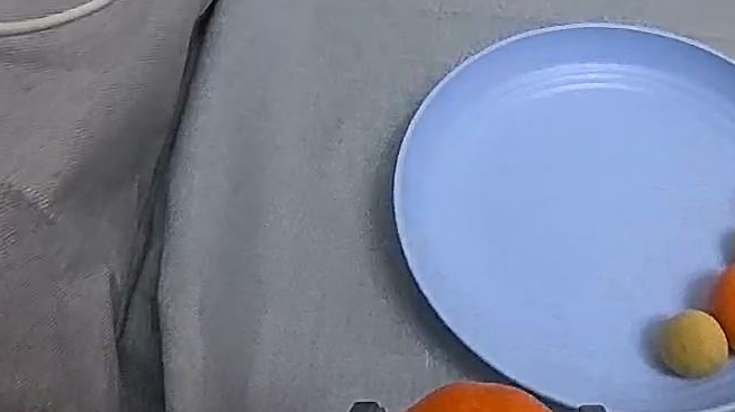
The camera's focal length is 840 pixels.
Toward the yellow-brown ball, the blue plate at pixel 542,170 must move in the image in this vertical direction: down.
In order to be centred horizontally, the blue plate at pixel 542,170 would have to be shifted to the left.
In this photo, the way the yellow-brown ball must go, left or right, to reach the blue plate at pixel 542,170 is left.
